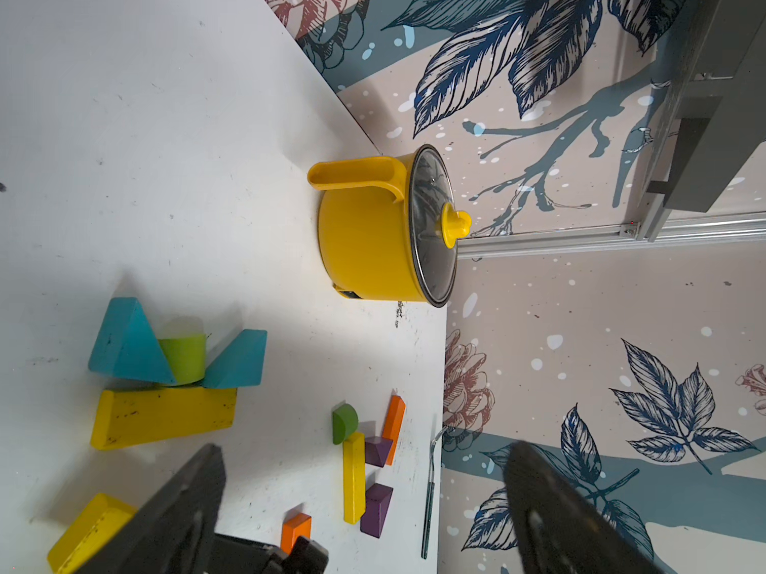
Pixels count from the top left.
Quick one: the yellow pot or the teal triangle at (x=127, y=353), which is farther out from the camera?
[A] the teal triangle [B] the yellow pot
B
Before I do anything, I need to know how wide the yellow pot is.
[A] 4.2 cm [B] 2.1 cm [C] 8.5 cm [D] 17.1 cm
D
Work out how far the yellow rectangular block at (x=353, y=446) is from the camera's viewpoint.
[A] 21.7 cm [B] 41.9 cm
B
